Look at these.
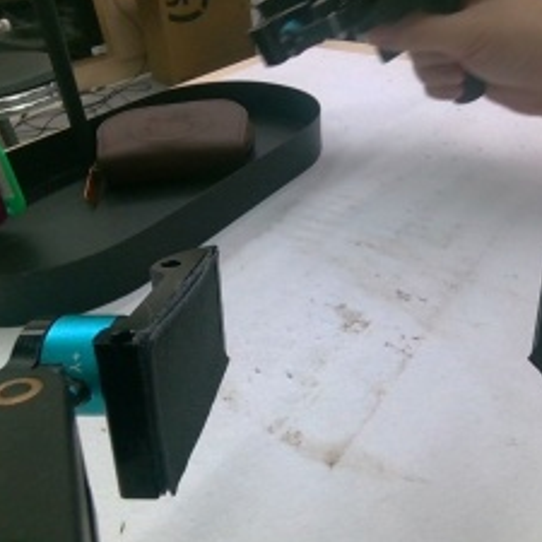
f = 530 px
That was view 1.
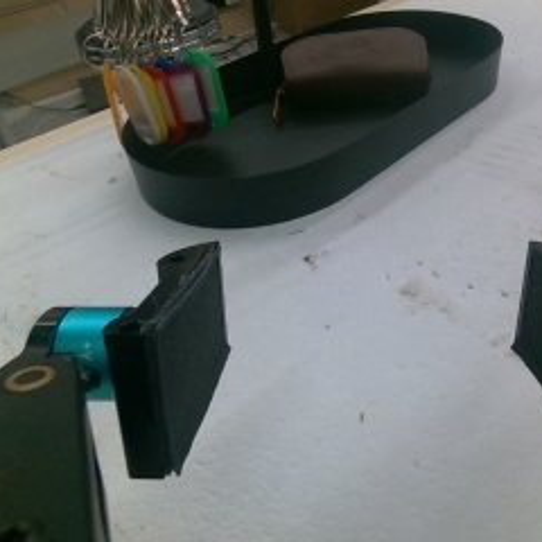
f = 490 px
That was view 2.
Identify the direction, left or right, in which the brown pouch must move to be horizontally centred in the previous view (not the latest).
right
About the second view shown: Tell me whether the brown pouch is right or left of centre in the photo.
right
